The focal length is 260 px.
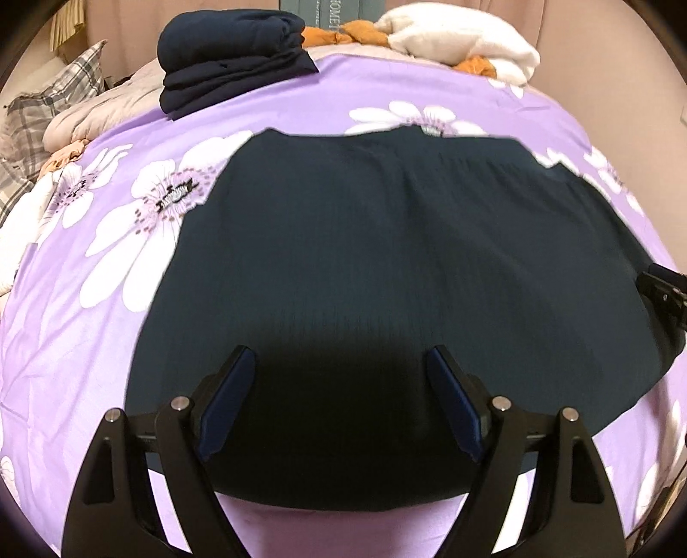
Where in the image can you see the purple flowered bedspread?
[86, 344]

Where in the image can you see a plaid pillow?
(52, 93)

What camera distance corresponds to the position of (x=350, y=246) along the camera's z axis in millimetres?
145

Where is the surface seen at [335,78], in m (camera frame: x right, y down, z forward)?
(-0.018, -0.389, 0.400)

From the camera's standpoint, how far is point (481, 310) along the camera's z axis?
0.119 metres

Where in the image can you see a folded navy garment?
(232, 56)

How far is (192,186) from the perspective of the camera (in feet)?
0.755

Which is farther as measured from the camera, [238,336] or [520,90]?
[520,90]

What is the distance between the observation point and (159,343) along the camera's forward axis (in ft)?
0.377

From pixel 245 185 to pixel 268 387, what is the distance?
0.466 feet

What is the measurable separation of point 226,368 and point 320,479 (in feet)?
0.197

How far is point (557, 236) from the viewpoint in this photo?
6.26 inches

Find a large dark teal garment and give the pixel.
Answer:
(387, 248)

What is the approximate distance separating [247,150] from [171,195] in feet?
0.333

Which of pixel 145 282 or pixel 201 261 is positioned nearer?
pixel 201 261

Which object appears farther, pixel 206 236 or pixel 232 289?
pixel 206 236

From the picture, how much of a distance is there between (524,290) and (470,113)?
0.444 m

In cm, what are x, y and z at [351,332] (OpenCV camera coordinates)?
(0.3, 2.4, 11.8)

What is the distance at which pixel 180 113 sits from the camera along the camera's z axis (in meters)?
0.343

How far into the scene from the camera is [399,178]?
7.16 inches

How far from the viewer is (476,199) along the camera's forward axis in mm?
175

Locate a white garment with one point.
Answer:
(463, 38)
